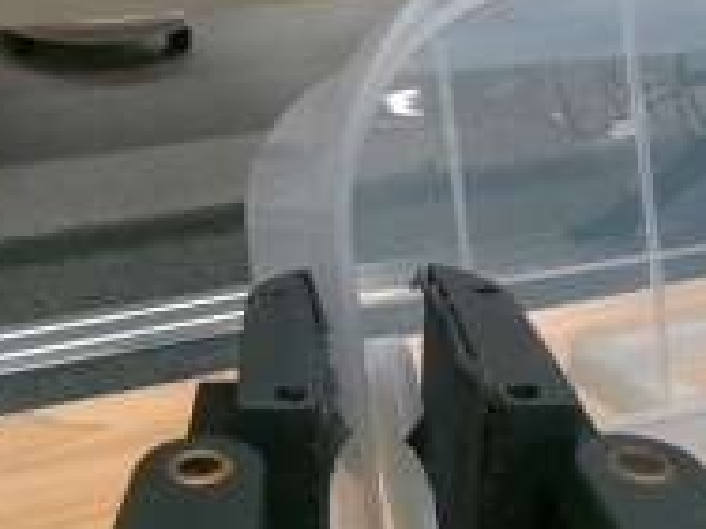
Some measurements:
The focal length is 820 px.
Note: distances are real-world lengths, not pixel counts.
Prompt: Estimate the distance that separates the spot at pixel (39, 118) and the spot at pixel (46, 429).
Response: roughly 132.6 cm

Prompt: How far is the spot at pixel (148, 497) to the spot at pixel (294, 35)?
Response: roughly 185.6 cm

Prompt: Say whether the spot at pixel (155, 58) is located less than 300 cm from the camera that shot this. Answer yes or no.
Response: yes

Prompt: Where along the depth axis is the spot at pixel (298, 324), counting from the camera?
Response: roughly 9.5 cm

Prompt: Given the spot at pixel (148, 497) and the spot at pixel (294, 35), return the one farther from the camera.
Response: the spot at pixel (294, 35)

